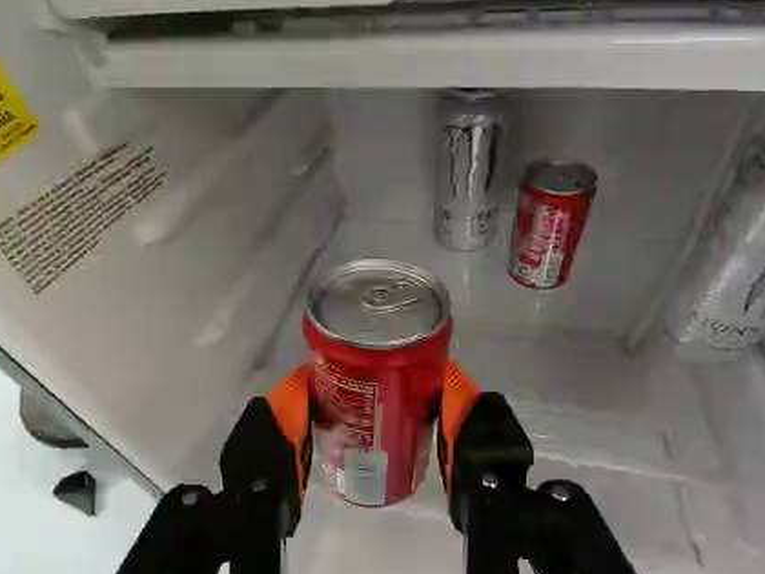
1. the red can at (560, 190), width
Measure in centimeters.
Around 5.3cm.
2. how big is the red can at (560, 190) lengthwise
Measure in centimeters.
Around 10.5cm.
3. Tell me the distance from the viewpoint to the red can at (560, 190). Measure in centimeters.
Around 33.4cm.
